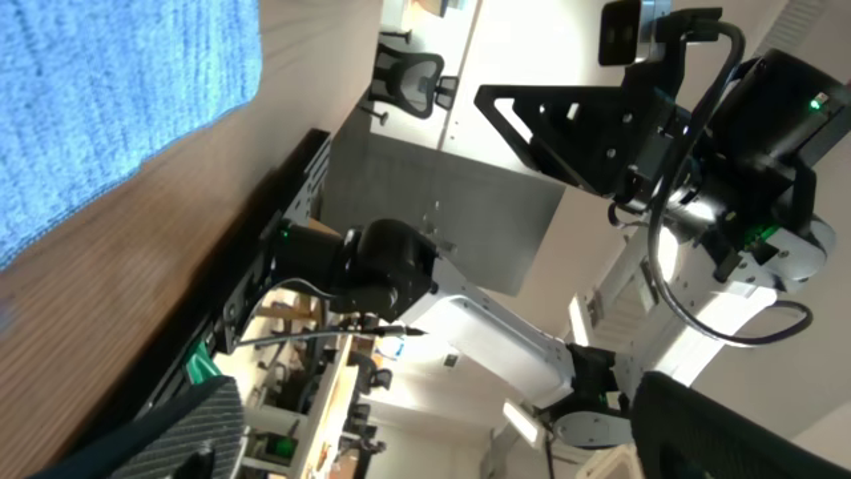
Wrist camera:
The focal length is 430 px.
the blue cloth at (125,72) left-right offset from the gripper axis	Left 137 mm.
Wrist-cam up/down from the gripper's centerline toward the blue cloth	Up.
